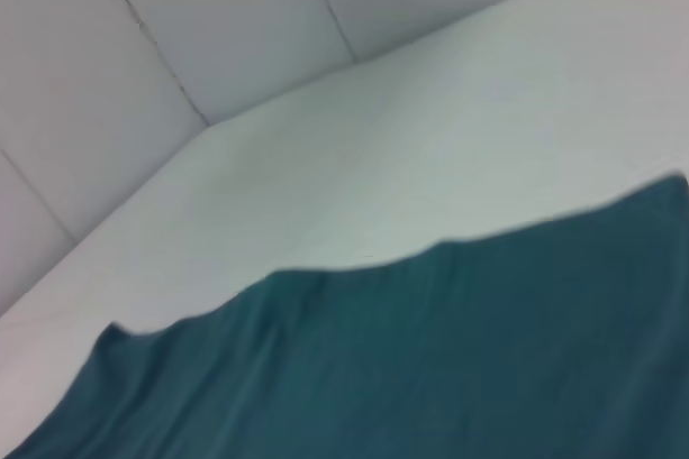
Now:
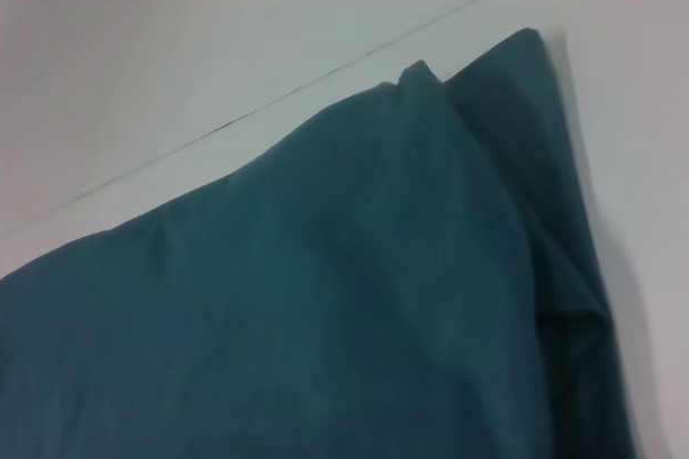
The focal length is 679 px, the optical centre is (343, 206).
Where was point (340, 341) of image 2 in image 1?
[483, 361]
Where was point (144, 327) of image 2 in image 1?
[325, 339]
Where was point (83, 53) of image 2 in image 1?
[314, 160]
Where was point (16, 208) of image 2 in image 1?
[236, 254]
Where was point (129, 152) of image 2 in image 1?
[337, 226]
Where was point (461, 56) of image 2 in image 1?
[626, 191]
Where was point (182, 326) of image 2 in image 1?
[356, 340]
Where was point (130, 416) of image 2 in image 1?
[302, 394]
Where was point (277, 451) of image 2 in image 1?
[416, 425]
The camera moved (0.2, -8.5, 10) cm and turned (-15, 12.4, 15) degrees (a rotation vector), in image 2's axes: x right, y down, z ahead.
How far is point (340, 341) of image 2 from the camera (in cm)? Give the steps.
Match in image 1: (483, 361)
Lens distortion: small
Without the rotation = (483, 361) rotated by (15, -12.4, -15) degrees = (345, 160)
Disparity in y = 160 - 341 = -181 px
Pixels from centre = 160 - 206 = -46 px
Depth = (focal length * move down - pixels from centre * move ahead) / disparity = (679 * (-8.5) - (-46) * 10) / (-181) = (-5771.5 - (-460)) / (-181) = -5311.5 / (-181) = 29.3 cm
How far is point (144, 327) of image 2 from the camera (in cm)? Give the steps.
Match in image 1: (325, 339)
Lens distortion: small
Without the rotation = (325, 339) rotated by (15, -12.4, -15) degrees = (190, 182)
Disparity in y = 182 - 327 = -145 px
Pixels from centre = 182 - 206 = -24 px
Depth = (focal length * move down - pixels from centre * move ahead) / disparity = (679 * (-8.5) - (-24) * 10) / (-145) = (-5771.5 - (-240)) / (-145) = -5531.5 / (-145) = 38.1 cm
